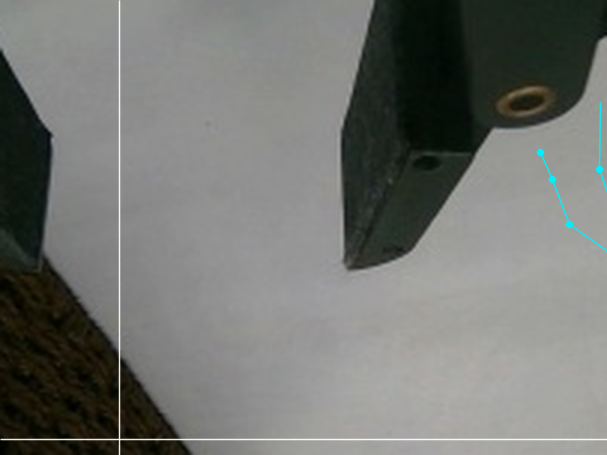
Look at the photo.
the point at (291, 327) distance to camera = 23.8 cm
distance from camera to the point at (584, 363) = 24.2 cm
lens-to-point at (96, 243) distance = 21.7 cm
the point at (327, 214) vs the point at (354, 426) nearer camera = the point at (327, 214)
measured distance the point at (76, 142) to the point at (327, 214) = 8.0 cm
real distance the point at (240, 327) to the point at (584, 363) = 12.6 cm
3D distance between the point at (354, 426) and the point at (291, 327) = 6.6 cm
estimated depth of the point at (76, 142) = 19.2 cm
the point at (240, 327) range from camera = 24.0 cm
